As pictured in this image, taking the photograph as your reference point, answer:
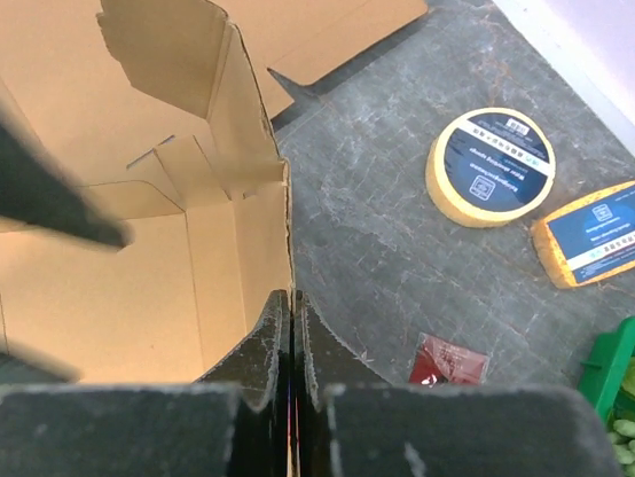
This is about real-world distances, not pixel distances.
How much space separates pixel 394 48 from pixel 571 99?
0.609ft

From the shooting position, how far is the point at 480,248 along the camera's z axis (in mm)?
437

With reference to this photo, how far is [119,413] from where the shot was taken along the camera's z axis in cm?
3.2

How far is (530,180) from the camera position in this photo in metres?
0.407

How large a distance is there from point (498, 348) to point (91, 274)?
0.374 metres

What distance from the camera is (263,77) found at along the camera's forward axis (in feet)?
1.535

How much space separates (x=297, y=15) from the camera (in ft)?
1.584

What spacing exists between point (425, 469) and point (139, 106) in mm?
504

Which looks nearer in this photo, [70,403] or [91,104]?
[70,403]

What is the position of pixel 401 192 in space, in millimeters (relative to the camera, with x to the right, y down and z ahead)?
(83, -46, 448)

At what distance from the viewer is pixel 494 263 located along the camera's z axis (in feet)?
1.425

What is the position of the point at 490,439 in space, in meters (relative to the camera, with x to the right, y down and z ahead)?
(0.012, 0.014, 0.032)

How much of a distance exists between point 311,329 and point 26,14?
57.0 cm

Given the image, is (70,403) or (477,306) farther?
(477,306)

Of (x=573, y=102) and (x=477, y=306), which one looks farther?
(x=573, y=102)

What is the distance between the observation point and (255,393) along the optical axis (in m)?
0.070

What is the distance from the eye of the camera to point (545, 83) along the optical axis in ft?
1.530

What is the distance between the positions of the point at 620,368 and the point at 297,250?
0.285m

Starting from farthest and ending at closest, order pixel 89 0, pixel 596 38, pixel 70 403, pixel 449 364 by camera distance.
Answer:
pixel 89 0 > pixel 596 38 > pixel 449 364 > pixel 70 403

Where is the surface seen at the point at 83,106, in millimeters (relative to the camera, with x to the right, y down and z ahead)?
(-251, -142, 468)

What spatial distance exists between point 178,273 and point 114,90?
0.736ft

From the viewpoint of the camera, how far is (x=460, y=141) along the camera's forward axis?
0.415 m

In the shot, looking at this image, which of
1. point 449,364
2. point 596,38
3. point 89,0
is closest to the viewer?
point 449,364
